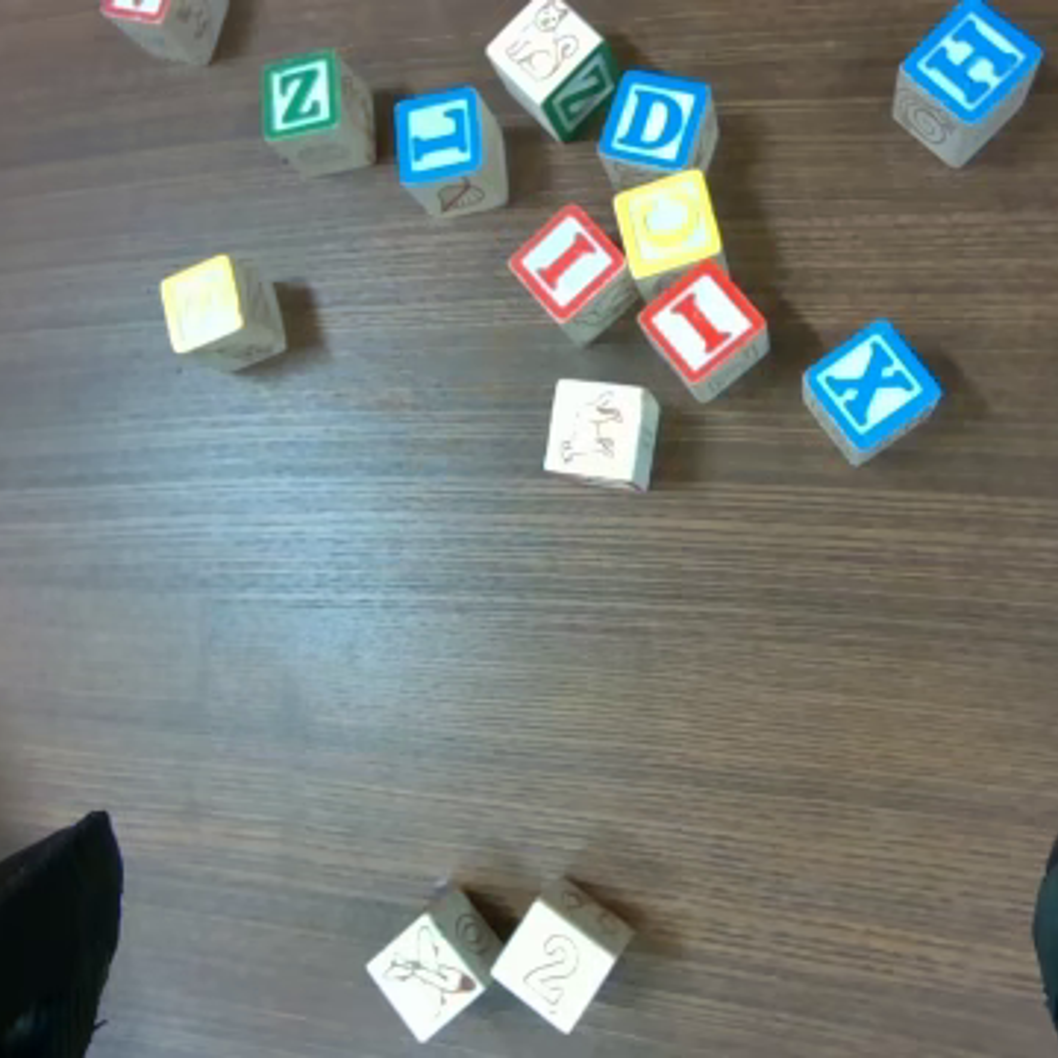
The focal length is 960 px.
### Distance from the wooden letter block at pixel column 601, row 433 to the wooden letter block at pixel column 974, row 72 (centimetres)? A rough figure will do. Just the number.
16

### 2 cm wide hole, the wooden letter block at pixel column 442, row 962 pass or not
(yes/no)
No.

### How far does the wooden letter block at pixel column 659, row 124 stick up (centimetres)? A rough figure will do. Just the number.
3

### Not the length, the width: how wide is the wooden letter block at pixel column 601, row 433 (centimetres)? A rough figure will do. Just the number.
3

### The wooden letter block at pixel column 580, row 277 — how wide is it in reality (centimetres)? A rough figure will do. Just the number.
4

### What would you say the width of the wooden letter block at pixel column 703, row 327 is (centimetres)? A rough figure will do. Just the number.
3

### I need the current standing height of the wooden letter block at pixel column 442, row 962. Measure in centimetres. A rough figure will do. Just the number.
3

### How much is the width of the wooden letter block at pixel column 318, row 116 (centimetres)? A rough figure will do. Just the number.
4

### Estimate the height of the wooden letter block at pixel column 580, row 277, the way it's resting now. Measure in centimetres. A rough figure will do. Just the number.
3

